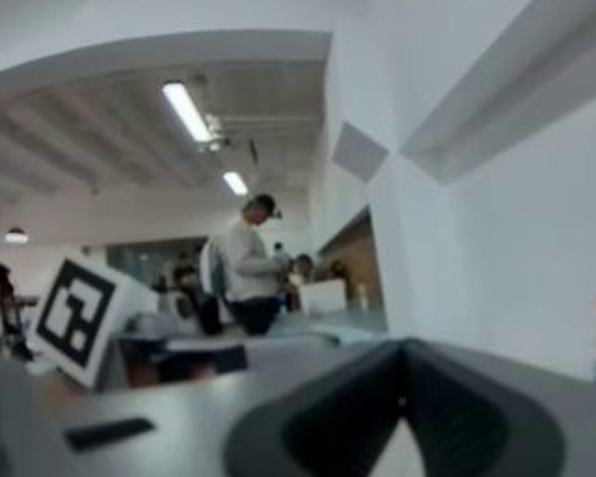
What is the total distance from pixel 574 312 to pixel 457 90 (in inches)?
23.26

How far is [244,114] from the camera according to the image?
11.452ft

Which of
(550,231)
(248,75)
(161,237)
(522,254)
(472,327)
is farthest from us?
(161,237)

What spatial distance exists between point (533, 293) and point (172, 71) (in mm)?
3716

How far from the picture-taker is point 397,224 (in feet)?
3.034

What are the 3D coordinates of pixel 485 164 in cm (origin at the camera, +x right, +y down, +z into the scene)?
(51.5, -20.6, 64.8)

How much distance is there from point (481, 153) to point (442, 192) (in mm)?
250

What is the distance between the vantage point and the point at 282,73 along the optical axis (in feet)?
8.869

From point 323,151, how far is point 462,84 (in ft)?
9.601

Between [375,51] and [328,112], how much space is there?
394 millimetres

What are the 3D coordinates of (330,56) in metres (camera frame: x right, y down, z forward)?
(0.105, -0.850, 1.179)

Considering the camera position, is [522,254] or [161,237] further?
[161,237]

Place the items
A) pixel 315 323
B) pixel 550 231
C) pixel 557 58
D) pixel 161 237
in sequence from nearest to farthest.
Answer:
pixel 557 58 < pixel 550 231 < pixel 315 323 < pixel 161 237

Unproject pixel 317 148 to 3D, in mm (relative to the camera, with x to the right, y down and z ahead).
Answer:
(235, -1263, 3879)

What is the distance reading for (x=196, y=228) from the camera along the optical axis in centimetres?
616.8

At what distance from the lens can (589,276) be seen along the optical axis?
1.172 ft

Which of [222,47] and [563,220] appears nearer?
[563,220]

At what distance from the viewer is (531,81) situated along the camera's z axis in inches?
16.36

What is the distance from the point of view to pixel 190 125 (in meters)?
3.239

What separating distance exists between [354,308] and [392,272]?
3.383 ft

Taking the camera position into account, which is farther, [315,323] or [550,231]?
[315,323]

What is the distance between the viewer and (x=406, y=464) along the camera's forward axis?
1.250 ft

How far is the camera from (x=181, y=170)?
583.7 cm
